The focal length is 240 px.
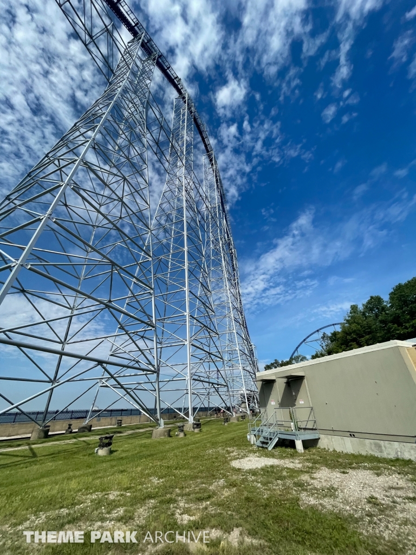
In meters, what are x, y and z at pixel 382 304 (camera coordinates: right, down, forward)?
(23.34, 3.65, 32.66)

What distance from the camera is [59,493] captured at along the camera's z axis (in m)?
4.79

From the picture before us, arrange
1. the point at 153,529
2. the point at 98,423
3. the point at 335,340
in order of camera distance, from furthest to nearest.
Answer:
the point at 335,340
the point at 98,423
the point at 153,529

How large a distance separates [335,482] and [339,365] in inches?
174

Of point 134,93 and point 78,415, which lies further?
point 78,415

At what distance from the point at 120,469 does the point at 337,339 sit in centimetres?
3566

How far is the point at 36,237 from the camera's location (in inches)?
246

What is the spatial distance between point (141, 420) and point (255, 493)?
1871 cm

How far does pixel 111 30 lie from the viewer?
1351cm

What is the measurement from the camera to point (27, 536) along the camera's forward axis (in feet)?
10.8

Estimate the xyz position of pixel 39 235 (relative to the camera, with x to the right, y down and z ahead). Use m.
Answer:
(-4.37, -1.09, 6.34)

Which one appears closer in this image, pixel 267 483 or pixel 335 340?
pixel 267 483

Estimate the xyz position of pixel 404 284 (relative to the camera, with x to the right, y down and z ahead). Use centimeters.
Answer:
(2339, 87, 2903)

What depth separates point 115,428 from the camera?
1598 cm

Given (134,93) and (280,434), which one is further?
(134,93)

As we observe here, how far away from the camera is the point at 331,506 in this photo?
4.11 meters

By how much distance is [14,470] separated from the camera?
6.53 metres

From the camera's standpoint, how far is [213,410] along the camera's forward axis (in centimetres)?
3138

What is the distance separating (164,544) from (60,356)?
35.6 ft

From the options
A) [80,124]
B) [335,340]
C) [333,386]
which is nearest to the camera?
[333,386]

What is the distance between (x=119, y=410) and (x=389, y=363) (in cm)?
2121

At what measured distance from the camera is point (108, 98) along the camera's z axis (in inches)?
512

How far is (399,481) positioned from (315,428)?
422 cm
